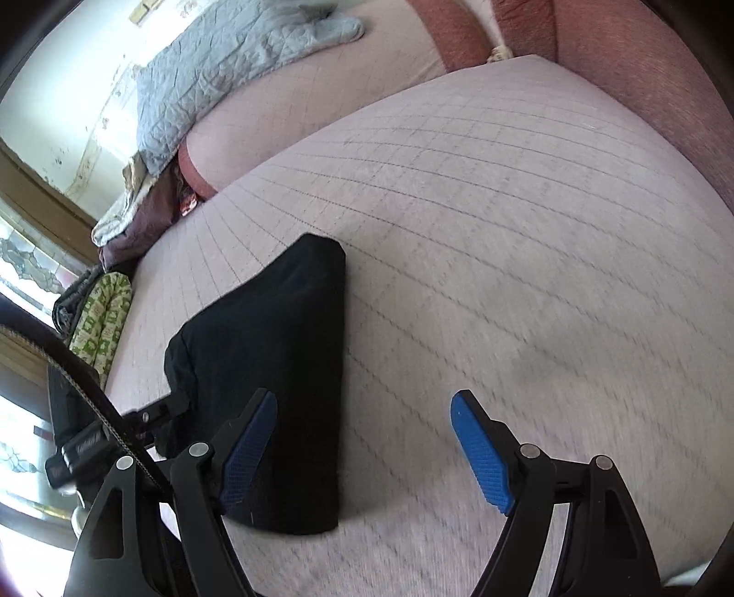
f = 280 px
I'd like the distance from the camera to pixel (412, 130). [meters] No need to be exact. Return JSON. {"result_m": 0.29}
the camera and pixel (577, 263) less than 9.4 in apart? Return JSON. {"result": true}
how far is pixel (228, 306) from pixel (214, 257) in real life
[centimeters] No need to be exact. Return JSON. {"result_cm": 24}
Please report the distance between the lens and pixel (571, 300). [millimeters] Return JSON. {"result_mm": 131}
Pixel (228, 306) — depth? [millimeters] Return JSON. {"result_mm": 206}
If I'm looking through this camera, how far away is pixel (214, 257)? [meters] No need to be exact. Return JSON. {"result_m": 0.39}
